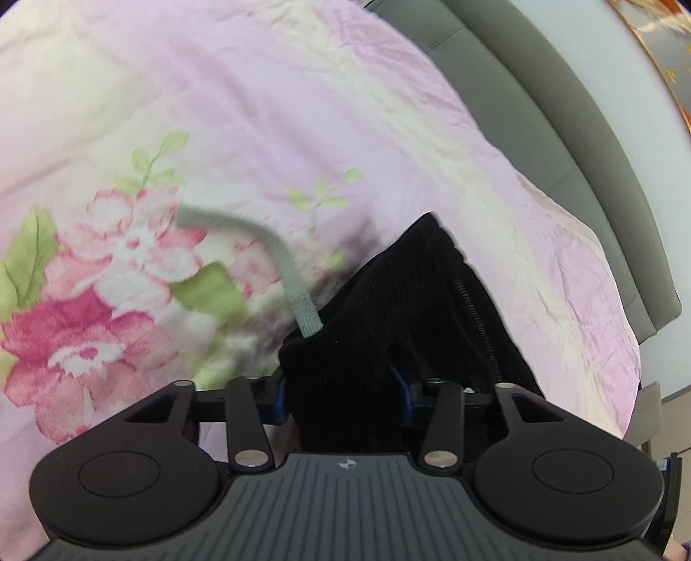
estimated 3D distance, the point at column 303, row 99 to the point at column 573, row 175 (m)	1.08
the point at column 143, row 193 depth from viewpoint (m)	0.14
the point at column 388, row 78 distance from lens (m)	0.50
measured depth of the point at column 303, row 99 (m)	0.29
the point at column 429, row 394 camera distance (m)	0.10
